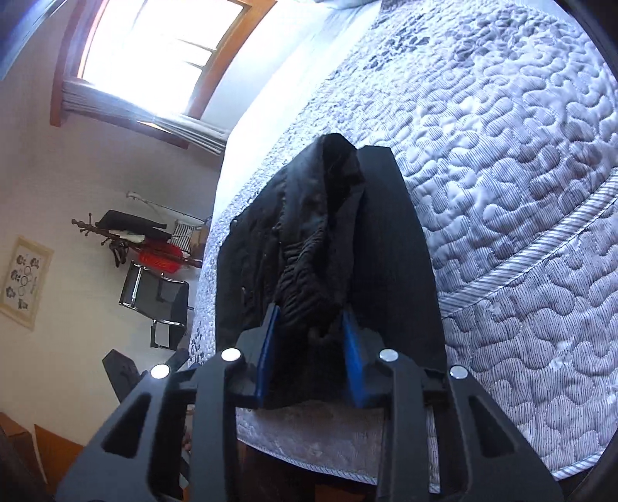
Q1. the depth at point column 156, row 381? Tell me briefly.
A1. That's 6.0 centimetres.

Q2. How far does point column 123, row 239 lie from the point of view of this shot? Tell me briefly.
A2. Looks like 169.4 centimetres.

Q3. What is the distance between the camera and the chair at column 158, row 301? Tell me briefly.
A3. Approximately 176.9 centimetres.

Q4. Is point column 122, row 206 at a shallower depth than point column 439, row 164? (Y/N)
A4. N

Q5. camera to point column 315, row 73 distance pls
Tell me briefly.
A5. 61.9 centimetres or so.

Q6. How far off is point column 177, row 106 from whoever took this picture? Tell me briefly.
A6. Maybe 172.2 centimetres.

